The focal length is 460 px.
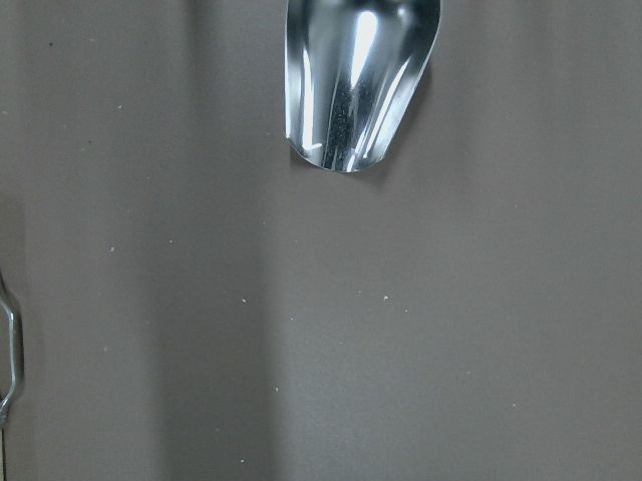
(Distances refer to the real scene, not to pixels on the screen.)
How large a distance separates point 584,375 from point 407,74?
247 millimetres

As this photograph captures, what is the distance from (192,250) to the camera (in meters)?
0.338

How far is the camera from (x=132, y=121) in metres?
0.336

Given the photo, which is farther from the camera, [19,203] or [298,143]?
[19,203]

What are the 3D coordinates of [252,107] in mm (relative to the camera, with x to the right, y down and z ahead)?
(-50, -95, 334)

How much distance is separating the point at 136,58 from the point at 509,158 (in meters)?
0.277

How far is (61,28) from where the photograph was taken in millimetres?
335

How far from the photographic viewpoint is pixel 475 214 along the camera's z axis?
0.332m

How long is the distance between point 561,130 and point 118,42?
0.323 m

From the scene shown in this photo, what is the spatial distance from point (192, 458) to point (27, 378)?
0.136 meters

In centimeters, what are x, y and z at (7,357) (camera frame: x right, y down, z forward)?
(-23.3, 8.8, 34.2)

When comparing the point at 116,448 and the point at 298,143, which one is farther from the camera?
the point at 116,448

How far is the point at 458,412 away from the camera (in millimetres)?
337

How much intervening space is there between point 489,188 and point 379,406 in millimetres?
176

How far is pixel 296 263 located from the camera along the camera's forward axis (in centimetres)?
33.7

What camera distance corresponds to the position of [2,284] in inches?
13.44

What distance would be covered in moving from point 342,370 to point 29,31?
0.336 meters

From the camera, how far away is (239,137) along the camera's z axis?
1.099ft

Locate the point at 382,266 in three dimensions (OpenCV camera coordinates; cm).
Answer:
(4.4, 2.0, 33.5)

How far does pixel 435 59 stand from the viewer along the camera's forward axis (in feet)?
1.079
